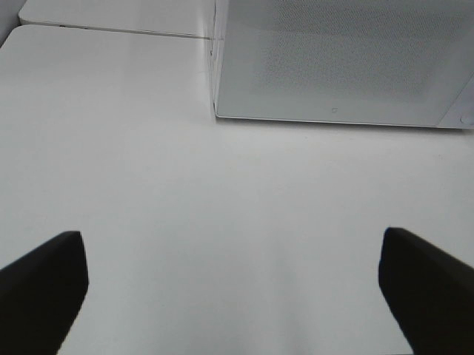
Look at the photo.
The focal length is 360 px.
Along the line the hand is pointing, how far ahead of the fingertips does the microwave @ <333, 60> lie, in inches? 15.4 in more.
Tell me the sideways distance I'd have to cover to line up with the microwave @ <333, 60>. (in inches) I'd say 5.3 in to the right.
